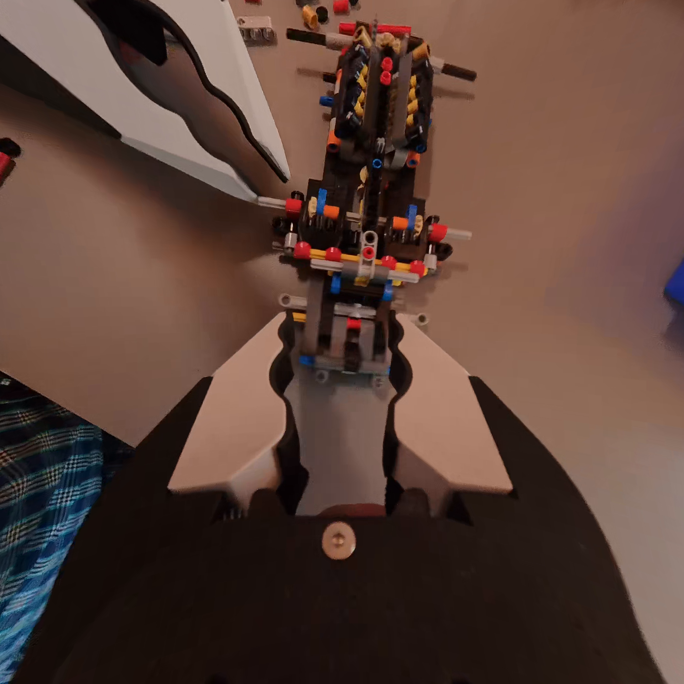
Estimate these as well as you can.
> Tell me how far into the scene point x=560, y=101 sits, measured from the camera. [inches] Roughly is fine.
8
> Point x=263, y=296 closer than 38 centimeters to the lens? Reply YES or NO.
YES.
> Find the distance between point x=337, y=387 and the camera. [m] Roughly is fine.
0.17
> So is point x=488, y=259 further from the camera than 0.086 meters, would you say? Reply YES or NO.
YES.
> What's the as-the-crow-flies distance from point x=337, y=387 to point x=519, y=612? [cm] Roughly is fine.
13
